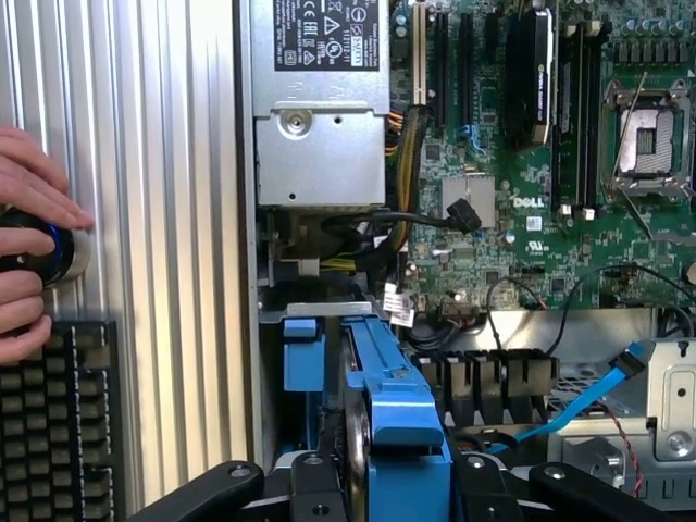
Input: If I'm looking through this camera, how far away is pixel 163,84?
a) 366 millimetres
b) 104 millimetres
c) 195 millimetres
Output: a) 366 millimetres
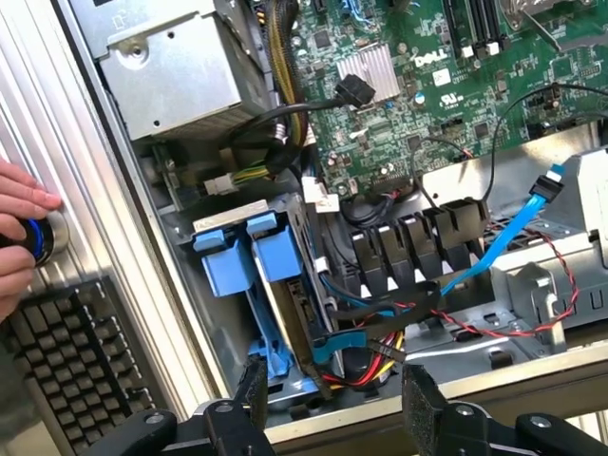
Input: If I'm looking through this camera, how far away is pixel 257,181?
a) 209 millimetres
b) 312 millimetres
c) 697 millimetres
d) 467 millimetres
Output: b) 312 millimetres
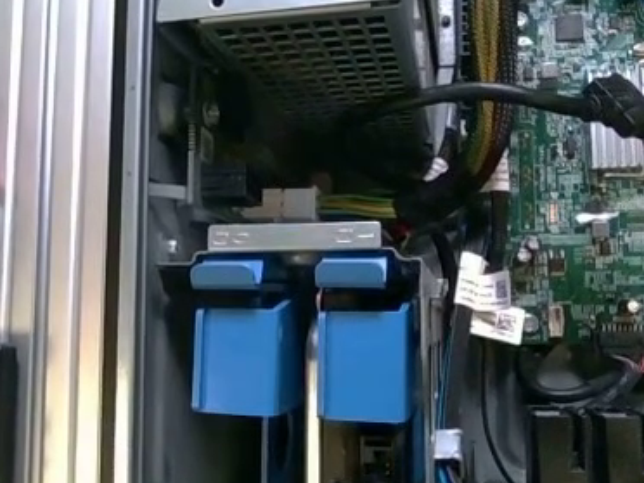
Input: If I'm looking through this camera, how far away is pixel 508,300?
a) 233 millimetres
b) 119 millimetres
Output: a) 233 millimetres
